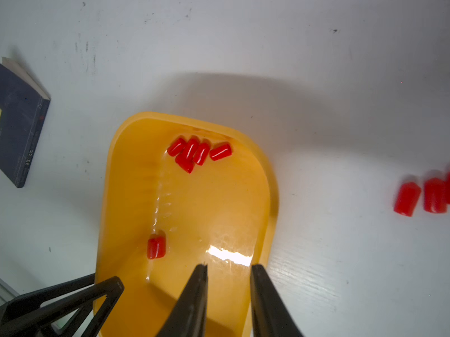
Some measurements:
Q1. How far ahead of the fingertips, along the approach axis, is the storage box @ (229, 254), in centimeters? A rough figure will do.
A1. 8

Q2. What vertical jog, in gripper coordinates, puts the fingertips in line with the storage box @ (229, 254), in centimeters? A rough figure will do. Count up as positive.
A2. -8

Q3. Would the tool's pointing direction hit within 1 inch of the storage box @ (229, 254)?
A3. nope

